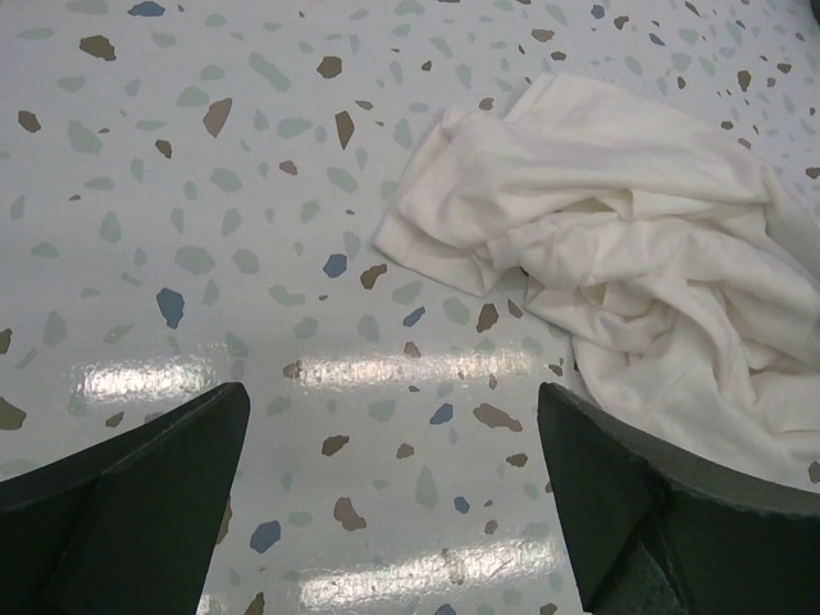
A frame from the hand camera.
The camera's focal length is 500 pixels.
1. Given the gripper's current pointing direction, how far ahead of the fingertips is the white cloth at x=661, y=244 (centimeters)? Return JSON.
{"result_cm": 14.9}
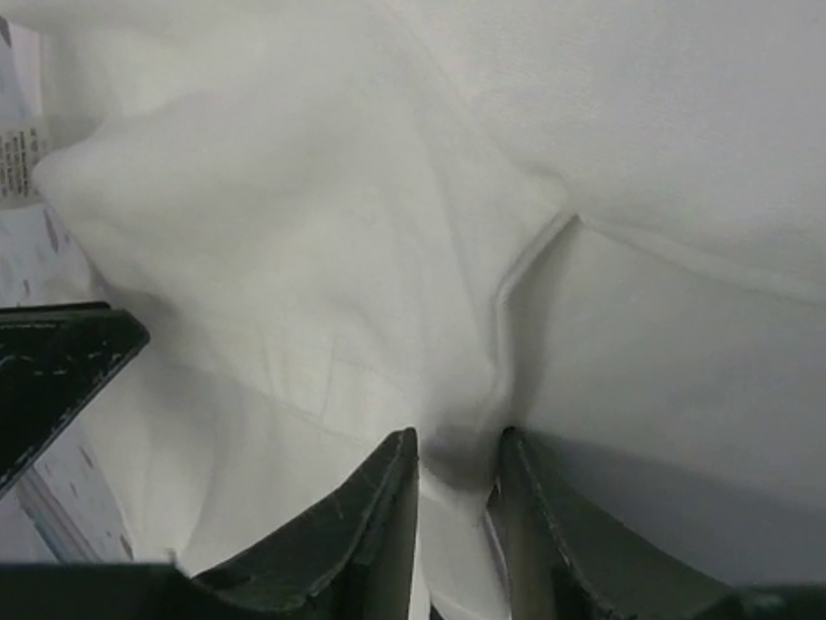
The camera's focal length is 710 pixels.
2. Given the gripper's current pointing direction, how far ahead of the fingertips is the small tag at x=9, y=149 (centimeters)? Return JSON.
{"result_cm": 11.9}
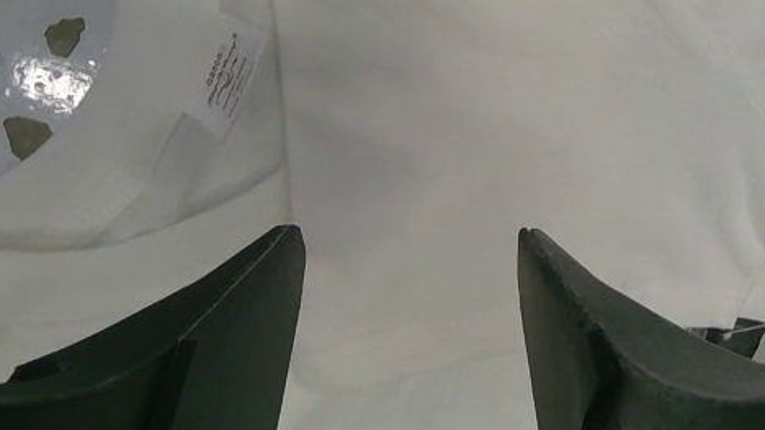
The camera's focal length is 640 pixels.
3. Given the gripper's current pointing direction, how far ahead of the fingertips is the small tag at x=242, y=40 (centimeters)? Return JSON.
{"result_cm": 6.4}
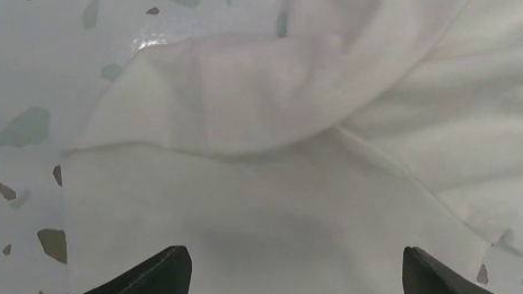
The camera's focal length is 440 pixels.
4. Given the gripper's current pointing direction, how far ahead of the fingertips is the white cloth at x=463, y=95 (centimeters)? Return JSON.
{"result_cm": 8.7}
